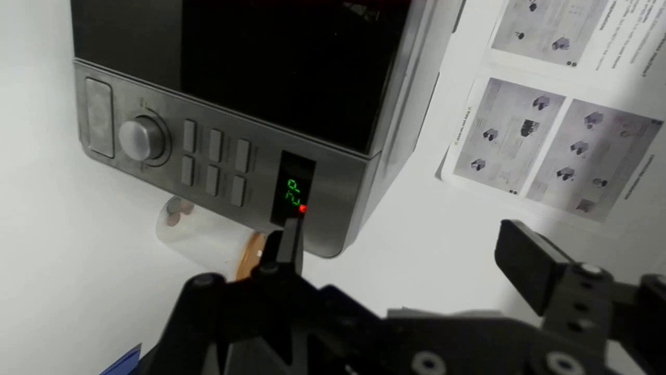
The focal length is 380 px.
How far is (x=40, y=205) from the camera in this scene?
32.9cm

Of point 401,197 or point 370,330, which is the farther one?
point 401,197

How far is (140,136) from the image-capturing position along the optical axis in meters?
0.275

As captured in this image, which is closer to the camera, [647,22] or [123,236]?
[123,236]

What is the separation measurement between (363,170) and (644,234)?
0.605 m

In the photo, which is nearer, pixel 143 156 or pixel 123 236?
pixel 143 156

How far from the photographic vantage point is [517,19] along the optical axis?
0.573 meters

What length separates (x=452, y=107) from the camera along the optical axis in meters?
0.643

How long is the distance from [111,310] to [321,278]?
0.454 metres

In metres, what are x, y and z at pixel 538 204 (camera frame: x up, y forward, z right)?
(-0.025, 0.642, 0.346)

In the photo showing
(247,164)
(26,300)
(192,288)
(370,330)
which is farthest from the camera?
(26,300)

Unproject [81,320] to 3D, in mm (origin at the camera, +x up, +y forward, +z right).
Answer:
(-143, 418, -275)

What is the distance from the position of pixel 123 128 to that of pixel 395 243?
0.574 meters

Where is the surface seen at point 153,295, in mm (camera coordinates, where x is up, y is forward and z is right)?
(-146, 524, -247)

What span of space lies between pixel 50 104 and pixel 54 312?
21.1 cm

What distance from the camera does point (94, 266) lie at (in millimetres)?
410

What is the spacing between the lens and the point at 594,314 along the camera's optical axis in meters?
0.093

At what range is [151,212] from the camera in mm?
465

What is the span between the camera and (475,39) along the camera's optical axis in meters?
0.601

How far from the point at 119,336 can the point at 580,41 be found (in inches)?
29.61

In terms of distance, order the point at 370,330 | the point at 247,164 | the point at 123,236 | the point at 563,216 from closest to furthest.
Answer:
the point at 370,330, the point at 247,164, the point at 123,236, the point at 563,216

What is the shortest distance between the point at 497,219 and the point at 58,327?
2.116 feet

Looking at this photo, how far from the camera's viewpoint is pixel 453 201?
0.692m
